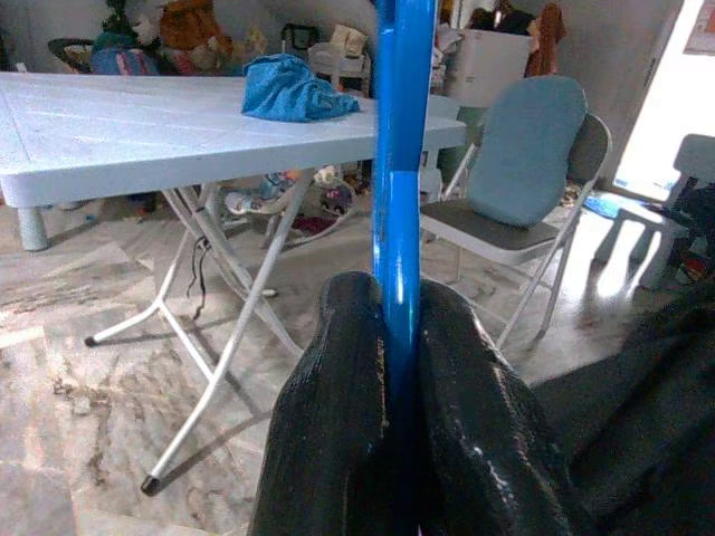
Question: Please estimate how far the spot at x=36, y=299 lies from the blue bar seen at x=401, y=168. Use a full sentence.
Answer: Measured point to point, the spot at x=36, y=299 and the blue bar seen at x=401, y=168 are 1680mm apart.

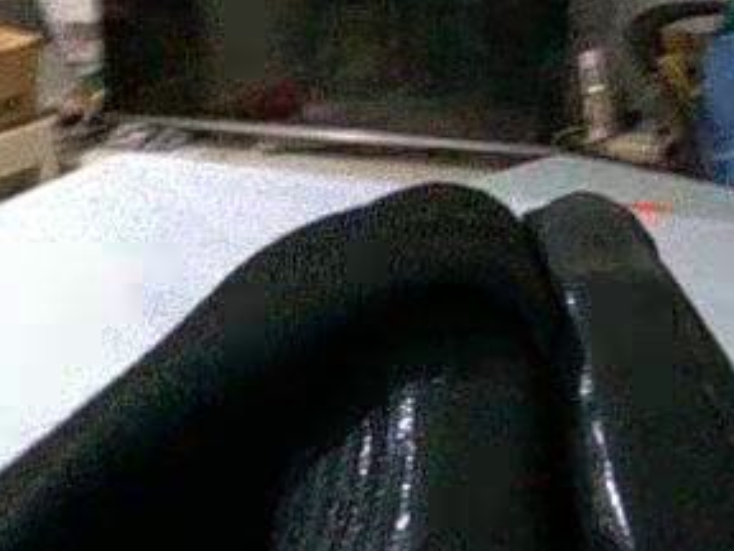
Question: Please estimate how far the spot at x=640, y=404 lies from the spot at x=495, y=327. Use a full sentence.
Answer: Measured point to point, the spot at x=640, y=404 and the spot at x=495, y=327 are 11mm apart.

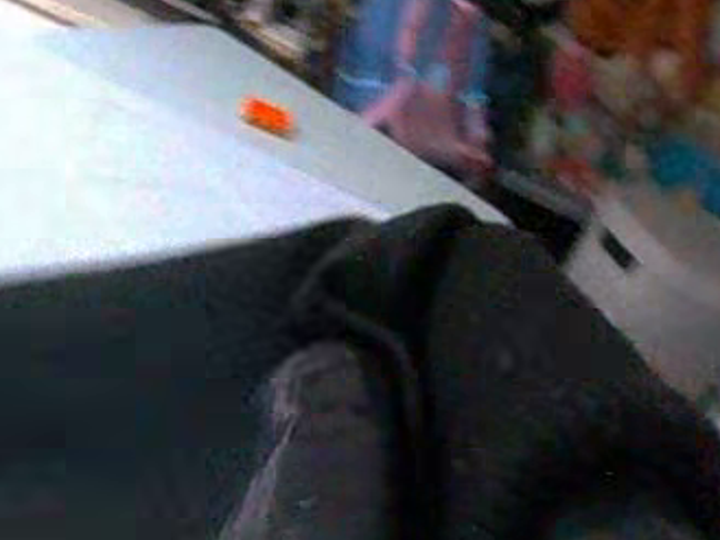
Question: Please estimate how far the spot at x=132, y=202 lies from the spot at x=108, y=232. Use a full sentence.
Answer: Measured point to point, the spot at x=132, y=202 and the spot at x=108, y=232 are 46mm apart.

